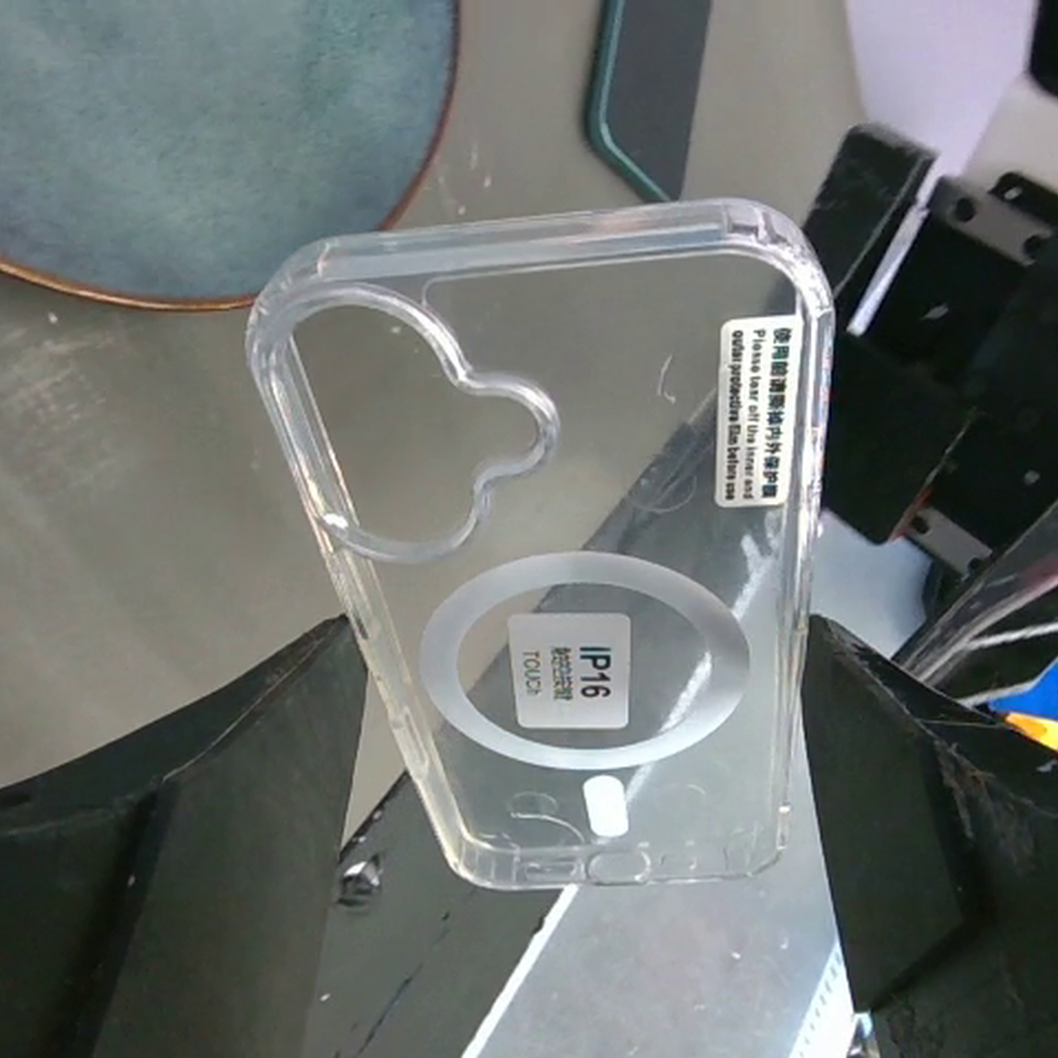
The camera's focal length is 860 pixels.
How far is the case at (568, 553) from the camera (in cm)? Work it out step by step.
True size ≈ 7.1 cm
Edges: (333, 578), (814, 528)
Size in the image = √((814 - 333)² + (578 - 528)²) = 484 px
Depth = focal length × true size / size in the image = 860 × 7.1 / 484 = 12.6 cm
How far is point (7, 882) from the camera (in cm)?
5.6
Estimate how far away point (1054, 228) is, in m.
0.203
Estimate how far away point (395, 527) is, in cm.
12.3
